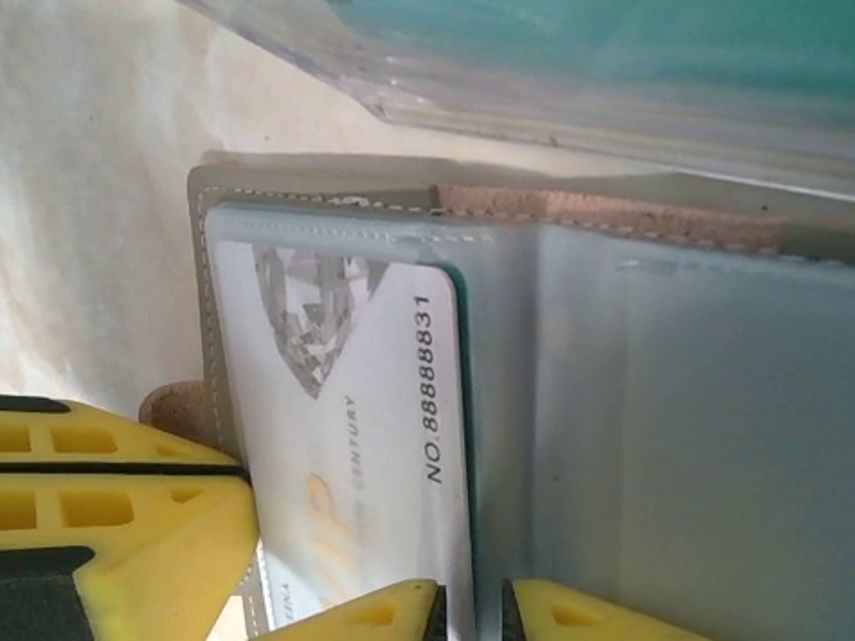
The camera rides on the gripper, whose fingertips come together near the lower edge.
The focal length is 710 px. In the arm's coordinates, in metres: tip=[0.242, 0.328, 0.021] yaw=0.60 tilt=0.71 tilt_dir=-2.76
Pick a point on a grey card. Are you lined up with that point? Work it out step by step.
Grey card: at (373, 447)
Spot straight below the gripper: (480, 611)
Offset right in the image ≈ -0.019 m
Offset up in the image ≈ 0.018 m
Image right, in the arm's axes = (cos(yaw), sin(yaw)) = (cos(0.60), sin(0.60)) = (0.825, 0.565)
Image up, in the arm's axes = (-sin(yaw), cos(yaw)) = (-0.565, 0.825)
Move = offset right × image right + offset up × image up = -0.019 × (0.825, 0.565) + 0.018 × (-0.565, 0.825) = (-0.026, 0.004) m
New position = tip + move = (0.242, 0.328) + (-0.026, 0.004) = (0.216, 0.332) m
Length of the move = √((-0.026)² + 0.004²) = 0.026 m
Lined up (within 0.02 m)? 0.026 ≥ 0.02, so no
